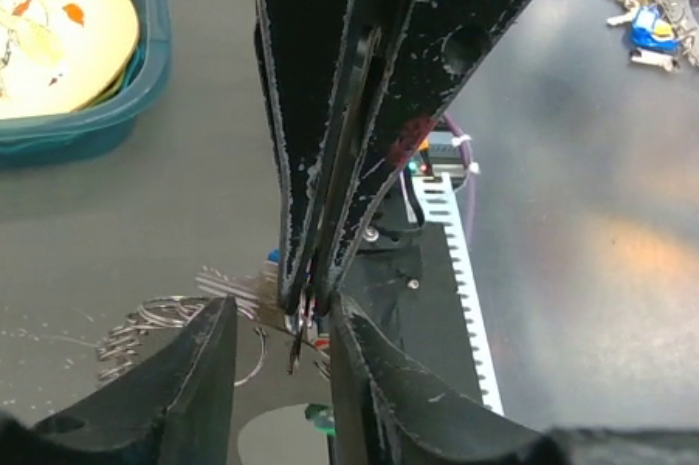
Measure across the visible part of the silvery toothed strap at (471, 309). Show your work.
True size ≈ 19.2 cm
Endpoints: (430, 178), (501, 400)
Size in pixels = sqrt((501 - 430)^2 + (400 - 178)^2) = 233 px
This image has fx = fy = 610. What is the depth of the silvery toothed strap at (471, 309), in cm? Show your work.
Depth = focal length * true size / size in pixels = 610 * 19.2 / 233 = 50.3 cm
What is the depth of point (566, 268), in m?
0.501
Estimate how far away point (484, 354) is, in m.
0.455
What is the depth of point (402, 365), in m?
0.100
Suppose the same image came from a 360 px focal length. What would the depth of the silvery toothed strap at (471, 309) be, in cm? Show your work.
Depth = focal length * true size / size in pixels = 360 * 19.2 / 233 = 29.7 cm
